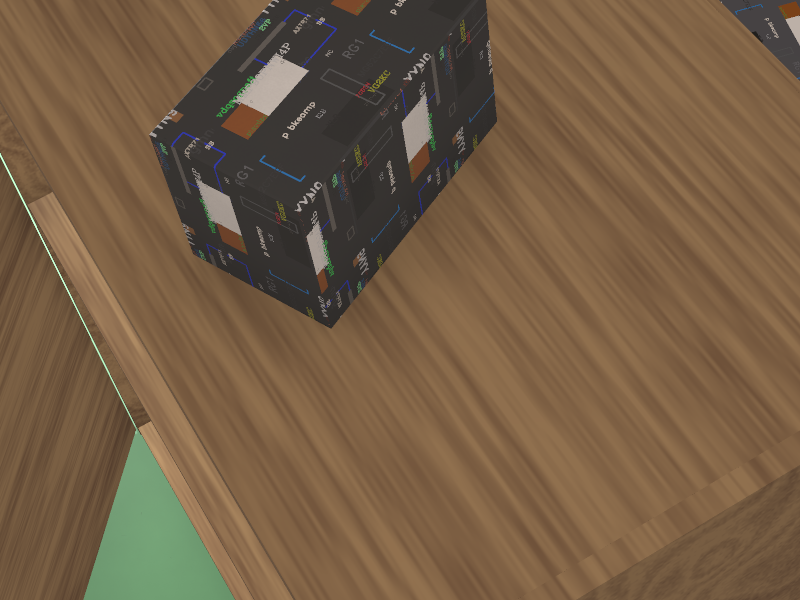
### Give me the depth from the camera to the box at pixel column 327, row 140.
22.6 inches

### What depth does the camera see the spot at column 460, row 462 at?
23.0 inches

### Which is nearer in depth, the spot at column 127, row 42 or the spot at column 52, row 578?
the spot at column 127, row 42

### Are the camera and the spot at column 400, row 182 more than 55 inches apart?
nope

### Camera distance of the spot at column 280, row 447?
23.5 inches

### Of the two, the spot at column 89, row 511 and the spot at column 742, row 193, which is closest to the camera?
the spot at column 742, row 193

